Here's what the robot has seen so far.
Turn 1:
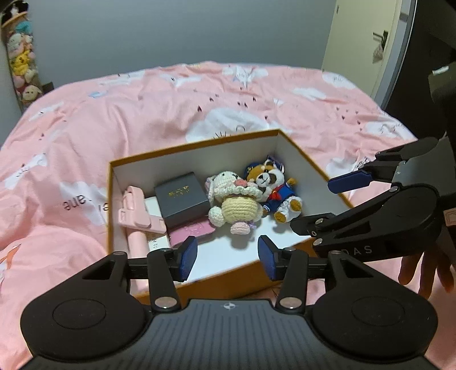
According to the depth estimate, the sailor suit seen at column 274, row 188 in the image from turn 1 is 35.7 centimeters from the camera.
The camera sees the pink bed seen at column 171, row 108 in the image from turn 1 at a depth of 44.5 centimeters.
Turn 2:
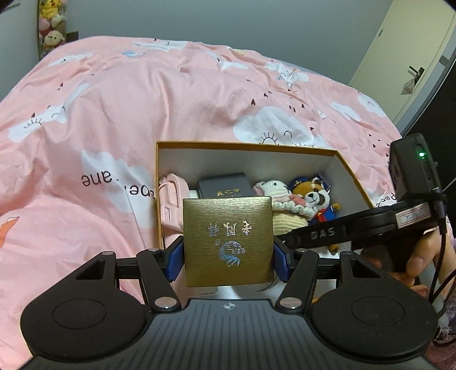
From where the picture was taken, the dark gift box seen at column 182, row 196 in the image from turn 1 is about 32.3 centimeters away.
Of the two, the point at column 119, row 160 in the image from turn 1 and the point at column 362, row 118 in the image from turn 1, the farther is the point at column 362, row 118 in the image from turn 1.
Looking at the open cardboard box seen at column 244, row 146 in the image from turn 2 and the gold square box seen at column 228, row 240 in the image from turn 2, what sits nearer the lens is the gold square box.
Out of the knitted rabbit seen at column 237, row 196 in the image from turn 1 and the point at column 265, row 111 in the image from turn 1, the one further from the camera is the point at column 265, row 111 in the image from turn 1.
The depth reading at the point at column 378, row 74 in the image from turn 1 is 147.7 centimeters.
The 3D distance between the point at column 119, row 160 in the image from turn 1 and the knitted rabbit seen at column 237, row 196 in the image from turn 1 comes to 18.5 centimeters.
